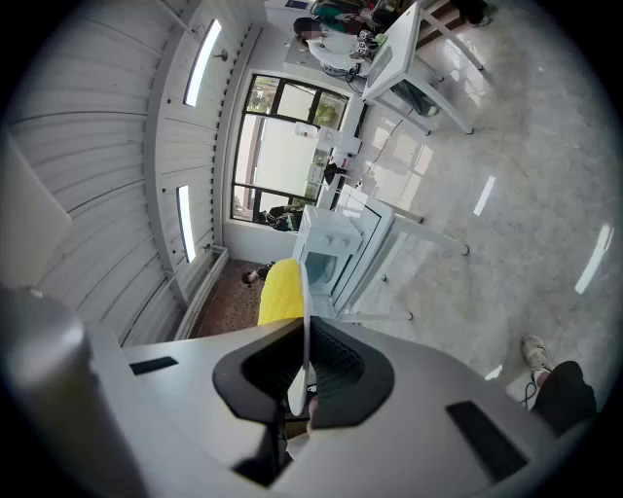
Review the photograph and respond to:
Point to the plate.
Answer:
[304, 291]

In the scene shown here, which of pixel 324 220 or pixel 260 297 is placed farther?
pixel 260 297

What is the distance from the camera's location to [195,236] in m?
2.622

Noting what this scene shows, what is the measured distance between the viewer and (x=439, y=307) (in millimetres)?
835

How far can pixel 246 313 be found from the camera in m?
2.825

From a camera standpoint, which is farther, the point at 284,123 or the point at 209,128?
the point at 284,123

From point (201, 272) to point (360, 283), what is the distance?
3.822 metres

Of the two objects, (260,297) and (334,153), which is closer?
(334,153)

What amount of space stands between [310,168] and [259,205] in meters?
1.624

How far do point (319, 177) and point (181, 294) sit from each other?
349.6 cm

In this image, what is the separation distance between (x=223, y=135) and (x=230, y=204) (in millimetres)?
1684

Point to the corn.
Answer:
(282, 289)

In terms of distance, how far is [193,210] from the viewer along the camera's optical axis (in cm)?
235.6

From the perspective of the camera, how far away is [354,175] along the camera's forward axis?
8.488ft

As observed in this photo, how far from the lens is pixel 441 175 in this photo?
949 mm

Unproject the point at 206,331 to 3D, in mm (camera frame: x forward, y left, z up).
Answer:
(2232, 1994, -1592)

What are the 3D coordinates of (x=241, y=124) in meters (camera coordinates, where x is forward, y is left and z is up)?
(2.563, 1.572, 2.778)

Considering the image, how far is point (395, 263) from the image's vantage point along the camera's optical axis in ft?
4.431

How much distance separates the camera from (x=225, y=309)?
2736 mm
